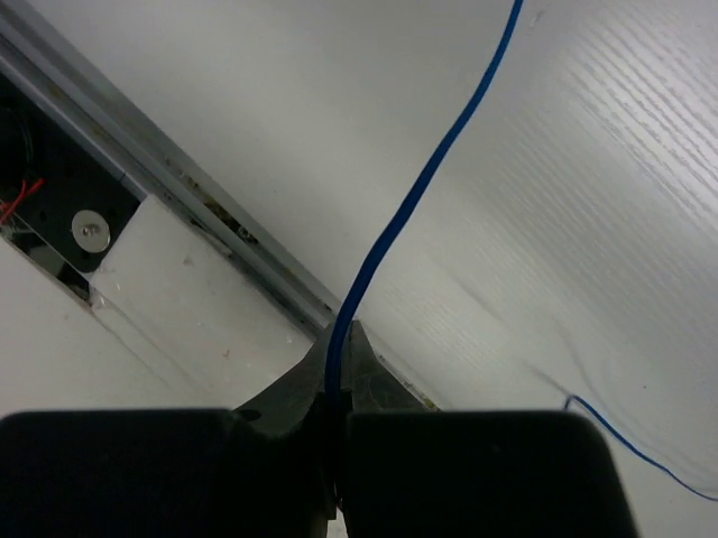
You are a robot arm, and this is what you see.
The depth of the point at [25, 272] minus the depth of the point at [54, 53] comes out to 5.6 cm.
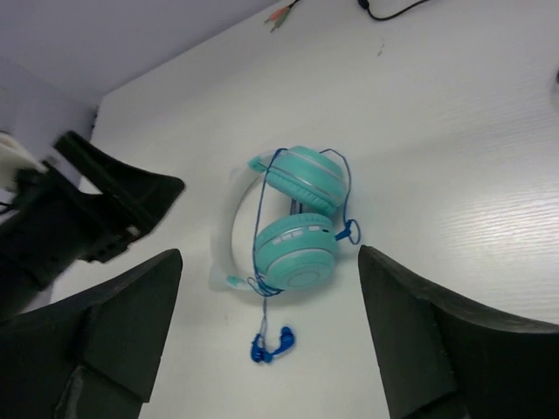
The depth of the point at [248, 345] minus the depth of the point at [462, 336] comes out to 32.8 cm.
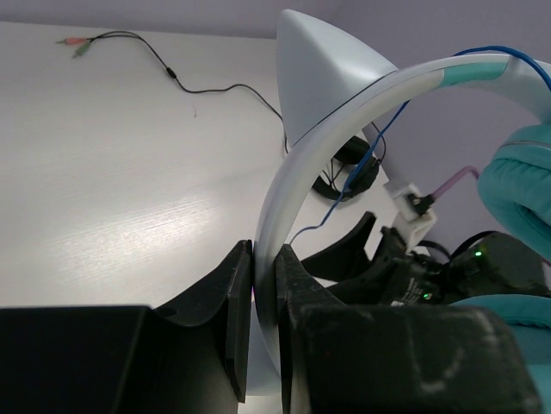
The depth of the point at [169, 118] minus the depth of the point at [256, 346] comes out to 43.0 cm.
